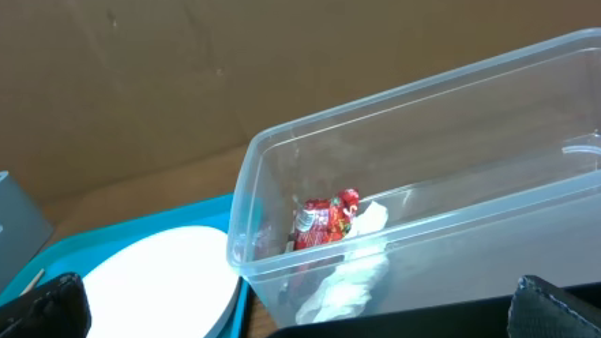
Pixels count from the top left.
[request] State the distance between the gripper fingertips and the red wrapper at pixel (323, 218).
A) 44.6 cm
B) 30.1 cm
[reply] B
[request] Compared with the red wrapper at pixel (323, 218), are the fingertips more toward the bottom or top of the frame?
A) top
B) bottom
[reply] B
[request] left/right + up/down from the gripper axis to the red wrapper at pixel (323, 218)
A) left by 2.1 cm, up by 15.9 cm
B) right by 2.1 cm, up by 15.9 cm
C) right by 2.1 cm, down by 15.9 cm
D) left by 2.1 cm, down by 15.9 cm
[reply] C
